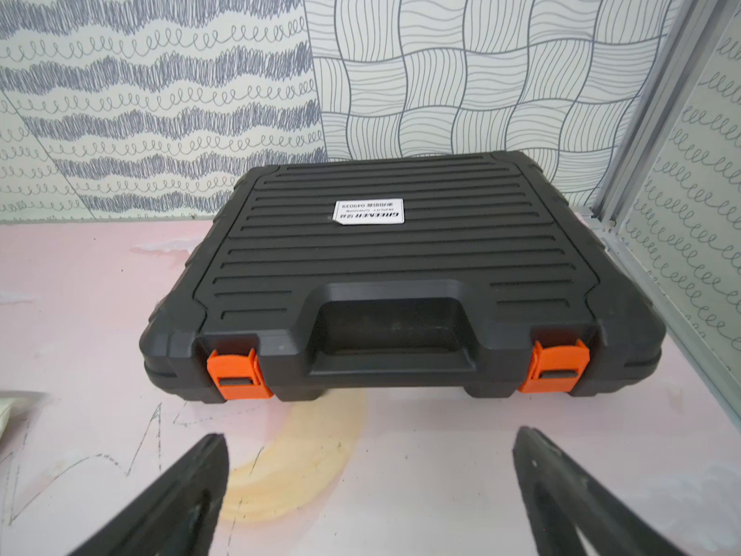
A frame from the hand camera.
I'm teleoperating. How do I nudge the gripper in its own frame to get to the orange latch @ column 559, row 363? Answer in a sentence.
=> The gripper should go 125 mm right, 55 mm down and 97 mm forward.
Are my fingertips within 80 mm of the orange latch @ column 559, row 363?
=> no
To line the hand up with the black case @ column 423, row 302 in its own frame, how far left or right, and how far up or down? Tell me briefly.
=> Go 40 mm right and 38 mm down.
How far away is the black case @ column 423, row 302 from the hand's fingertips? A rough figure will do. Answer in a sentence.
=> From the end effector fingertips to the black case @ column 423, row 302 it is 151 mm.
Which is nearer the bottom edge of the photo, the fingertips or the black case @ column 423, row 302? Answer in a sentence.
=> The fingertips are closer to the bottom edge than the black case @ column 423, row 302.
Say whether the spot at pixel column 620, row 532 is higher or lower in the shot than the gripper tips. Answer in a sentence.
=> The spot at pixel column 620, row 532 is lower in the shot.
